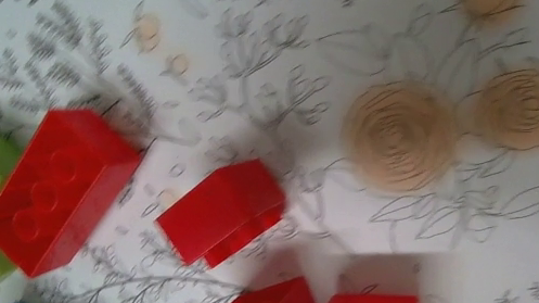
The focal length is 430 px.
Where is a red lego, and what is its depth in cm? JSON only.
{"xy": [75, 165], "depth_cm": 15.7}
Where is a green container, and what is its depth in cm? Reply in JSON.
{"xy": [0, 156], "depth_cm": 17.4}
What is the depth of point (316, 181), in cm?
15.7
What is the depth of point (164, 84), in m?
0.17
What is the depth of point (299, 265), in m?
0.16
